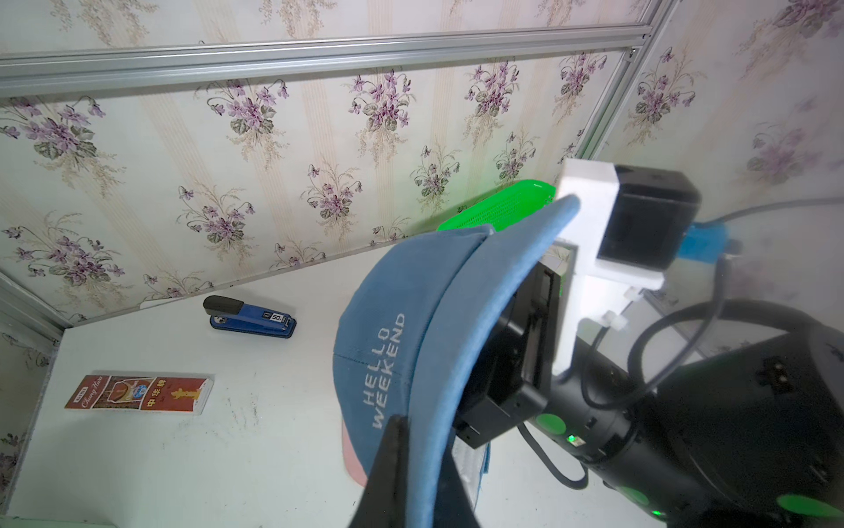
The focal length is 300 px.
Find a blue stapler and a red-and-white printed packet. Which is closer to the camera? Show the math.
Blue stapler: at (235, 316), depth ≈ 52.3 cm
Red-and-white printed packet: at (177, 393), depth ≈ 46.7 cm
Depths: 46.7 < 52.3
Closer to the camera: red-and-white printed packet
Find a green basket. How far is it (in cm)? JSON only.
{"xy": [529, 195], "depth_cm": 75.5}
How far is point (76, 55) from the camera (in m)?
0.33
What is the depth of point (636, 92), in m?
0.68
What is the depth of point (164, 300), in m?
0.59
